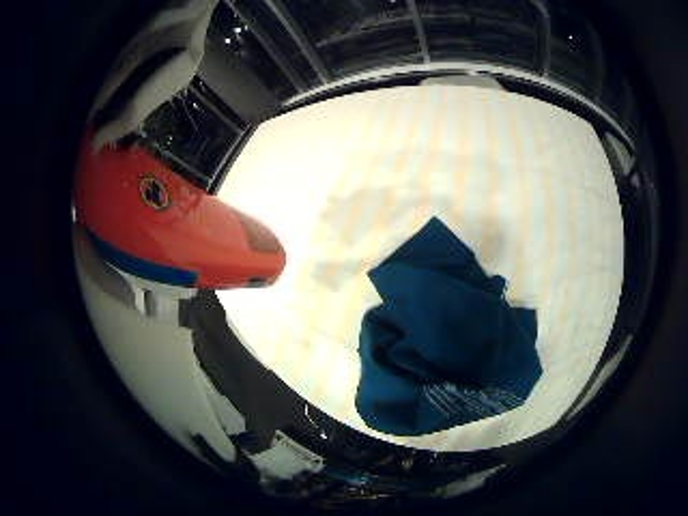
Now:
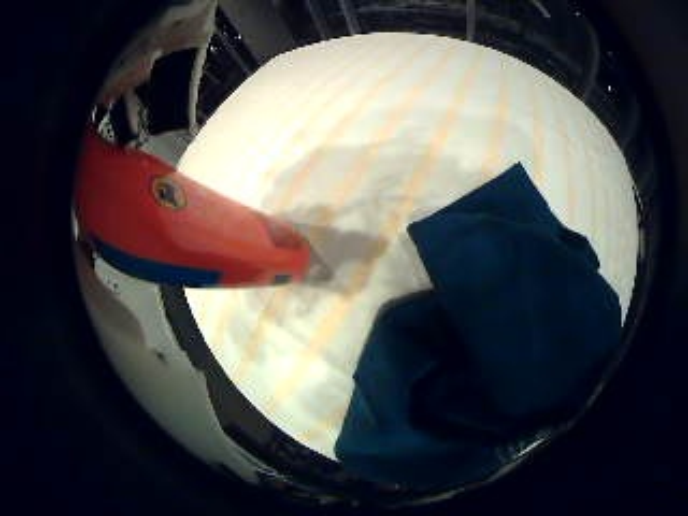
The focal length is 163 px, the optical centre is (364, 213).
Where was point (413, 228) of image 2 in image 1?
[371, 274]
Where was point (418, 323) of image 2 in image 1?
[381, 318]
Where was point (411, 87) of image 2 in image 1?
[366, 166]
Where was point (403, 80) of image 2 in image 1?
[360, 160]
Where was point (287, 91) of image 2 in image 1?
[282, 173]
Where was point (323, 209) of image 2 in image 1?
[328, 267]
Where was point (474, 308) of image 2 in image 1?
[397, 308]
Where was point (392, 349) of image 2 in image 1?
[369, 331]
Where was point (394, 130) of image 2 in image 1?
[358, 209]
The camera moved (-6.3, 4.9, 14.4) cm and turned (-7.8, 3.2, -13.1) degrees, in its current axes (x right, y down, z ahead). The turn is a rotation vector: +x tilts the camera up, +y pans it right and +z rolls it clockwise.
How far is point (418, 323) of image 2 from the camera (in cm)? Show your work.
Same point in image 1: (381, 318)
Lens distortion: too large to triangulate
Estimated depth ≈ 10.8 cm
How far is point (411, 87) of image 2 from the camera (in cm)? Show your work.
Same point in image 1: (366, 166)
Lens distortion: too large to triangulate
Estimated depth ≈ 22.6 cm
